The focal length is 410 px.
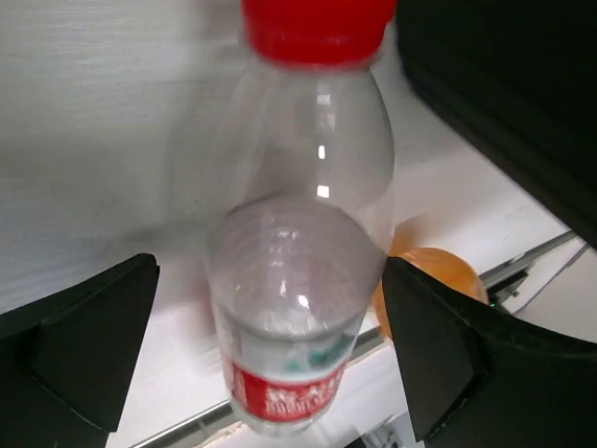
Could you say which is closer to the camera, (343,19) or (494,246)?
(343,19)

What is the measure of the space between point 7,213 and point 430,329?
0.389 ft

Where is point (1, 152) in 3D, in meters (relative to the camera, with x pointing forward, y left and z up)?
(0.099, 0.075, 0.018)

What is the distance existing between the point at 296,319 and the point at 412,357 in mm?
41

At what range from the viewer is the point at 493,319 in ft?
0.293

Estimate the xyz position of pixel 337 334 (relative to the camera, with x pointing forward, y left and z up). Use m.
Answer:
(0.150, -0.014, -0.040)

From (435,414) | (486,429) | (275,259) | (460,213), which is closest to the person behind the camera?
(486,429)

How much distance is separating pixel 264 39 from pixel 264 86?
2.4 cm

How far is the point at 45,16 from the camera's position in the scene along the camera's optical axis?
8.5 centimetres

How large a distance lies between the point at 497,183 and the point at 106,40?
27.9 centimetres

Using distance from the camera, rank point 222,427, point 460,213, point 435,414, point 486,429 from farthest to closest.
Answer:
point 222,427 → point 460,213 → point 435,414 → point 486,429

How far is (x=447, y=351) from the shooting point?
9.2 centimetres

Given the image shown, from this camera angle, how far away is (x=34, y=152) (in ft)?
0.342

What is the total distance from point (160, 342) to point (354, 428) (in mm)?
573

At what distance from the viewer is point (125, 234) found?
0.462ft

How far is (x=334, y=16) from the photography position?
0.098 m

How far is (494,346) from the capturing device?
0.241 feet

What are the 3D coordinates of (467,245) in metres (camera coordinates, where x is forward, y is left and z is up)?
(0.363, -0.147, -0.019)

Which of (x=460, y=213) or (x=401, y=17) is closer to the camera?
(x=401, y=17)

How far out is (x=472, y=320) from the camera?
88mm

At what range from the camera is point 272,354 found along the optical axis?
0.148 metres

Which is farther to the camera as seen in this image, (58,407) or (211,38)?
(211,38)

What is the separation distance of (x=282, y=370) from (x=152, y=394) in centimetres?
12.1
